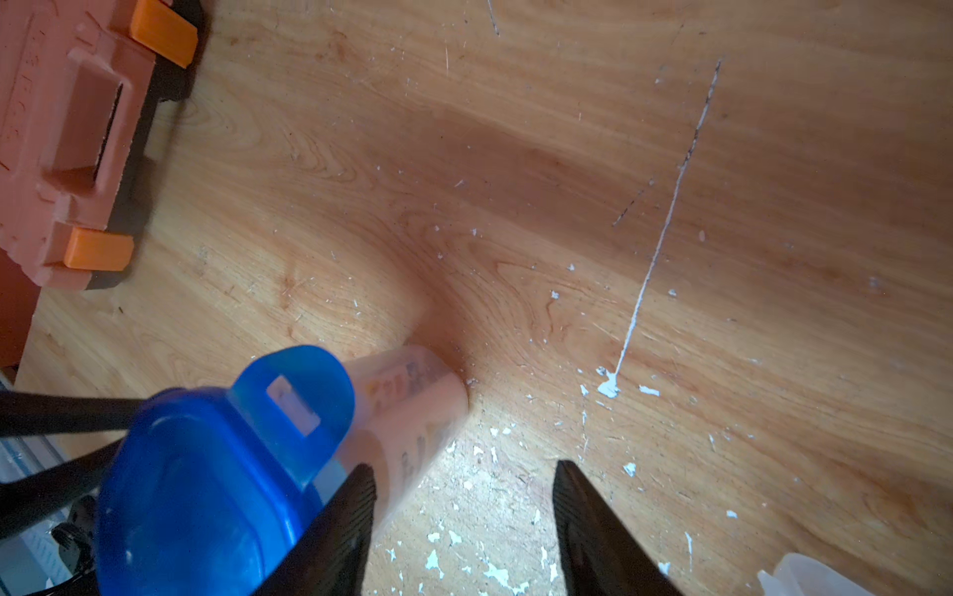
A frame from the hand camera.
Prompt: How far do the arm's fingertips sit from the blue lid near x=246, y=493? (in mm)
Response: Around 66 mm.

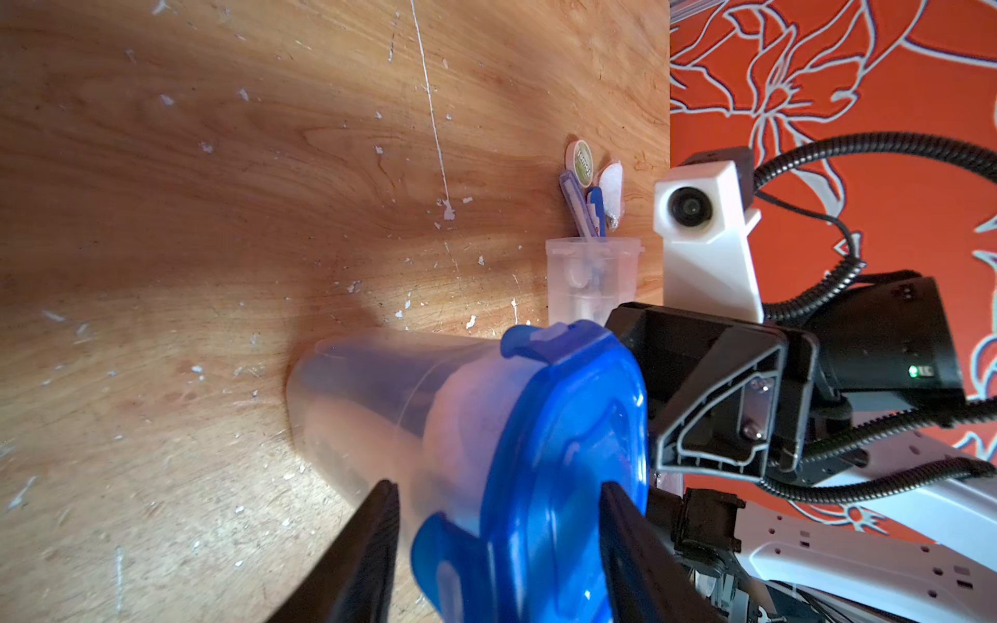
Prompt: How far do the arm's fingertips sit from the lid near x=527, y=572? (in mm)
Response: Around 21 mm.

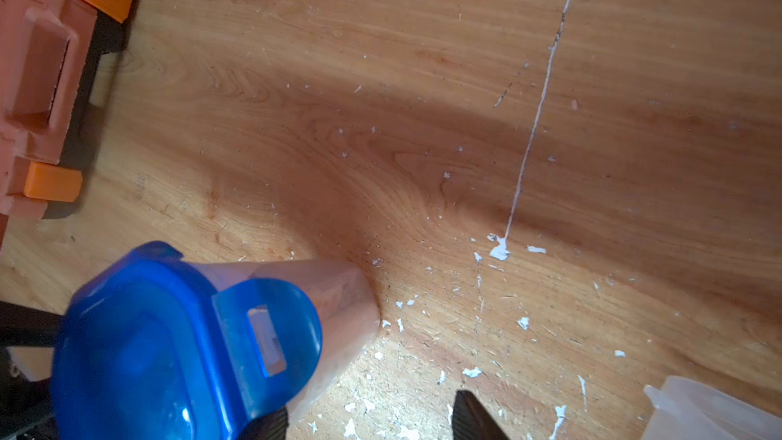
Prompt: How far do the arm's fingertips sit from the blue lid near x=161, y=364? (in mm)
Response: Around 70 mm.

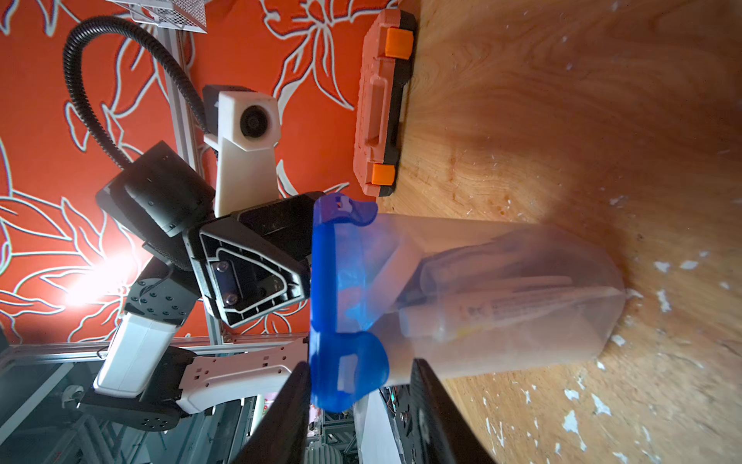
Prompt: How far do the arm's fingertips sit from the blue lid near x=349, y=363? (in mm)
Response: Around 11 mm.

